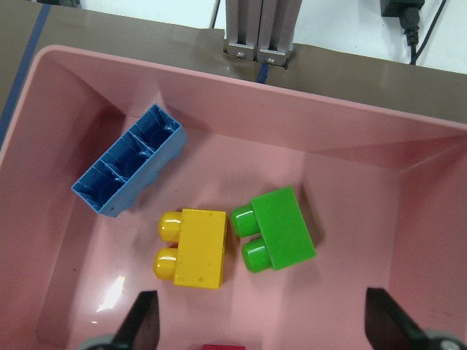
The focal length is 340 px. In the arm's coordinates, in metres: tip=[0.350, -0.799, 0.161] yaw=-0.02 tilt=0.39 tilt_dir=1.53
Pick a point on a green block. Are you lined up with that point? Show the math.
Green block: pixel (273, 215)
Going straight down, the gripper lands at: (248, 284)
Gap right in the image ≈ 0.022 m
Gap up in the image ≈ 0.057 m
Image right, in the arm's axes = (cos(yaw), sin(yaw)) = (cos(-0.02), sin(-0.02)) = (1.000, -0.020)
Image up, in the arm's axes = (-sin(yaw), cos(yaw)) = (0.020, 1.000)
Move = gap right · image right + gap up · image up = 0.022 · (1.000, -0.020) + 0.057 · (0.020, 1.000) = (0.023, 0.057) m
Goal = tip + move = (0.350, -0.799) + (0.023, 0.057) = (0.373, -0.742) m
Length of the move = √(0.023² + 0.057²) = 0.061 m
Lined up (within 0.02 m)? 0.061 ≥ 0.02, so no
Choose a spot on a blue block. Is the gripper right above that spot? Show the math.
Blue block: pixel (130, 165)
Going straight down, the gripper lands at: (248, 284)
Gap right in the image ≈ -0.103 m
Gap up in the image ≈ 0.104 m
Image right, in the arm's axes = (cos(yaw), sin(yaw)) = (cos(-0.02), sin(-0.02)) = (1.000, -0.020)
Image up, in the arm's axes = (-sin(yaw), cos(yaw)) = (0.020, 1.000)
Move = gap right · image right + gap up · image up = -0.103 · (1.000, -0.020) + 0.104 · (0.020, 1.000) = (-0.101, 0.106) m
Goal = tip + move = (0.350, -0.799) + (-0.101, 0.106) = (0.249, -0.693) m
Length of the move = √((-0.101)² + 0.106²) = 0.146 m
Lined up (within 0.02 m)? 0.146 ≥ 0.02, so no
